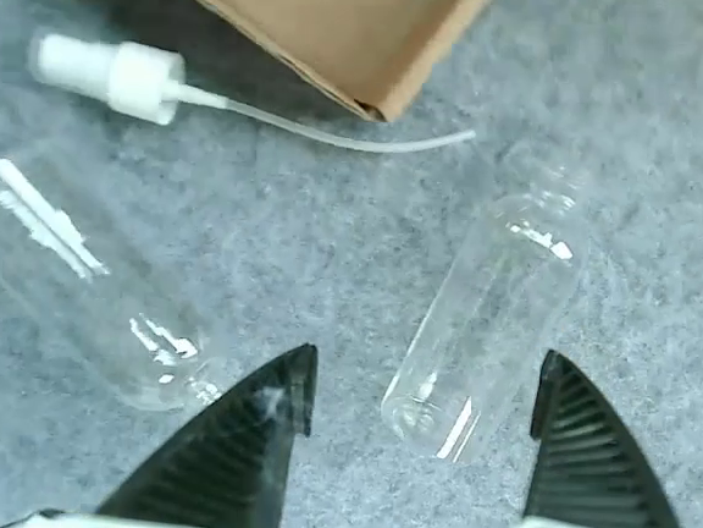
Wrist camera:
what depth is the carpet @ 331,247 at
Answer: 20.6 centimetres
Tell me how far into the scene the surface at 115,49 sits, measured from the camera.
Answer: 17.1 centimetres
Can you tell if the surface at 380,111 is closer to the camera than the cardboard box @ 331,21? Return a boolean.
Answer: true
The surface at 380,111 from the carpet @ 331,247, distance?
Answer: 6.5 centimetres
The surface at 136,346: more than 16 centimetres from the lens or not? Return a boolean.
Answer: true
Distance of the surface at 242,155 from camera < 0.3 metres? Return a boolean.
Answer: true
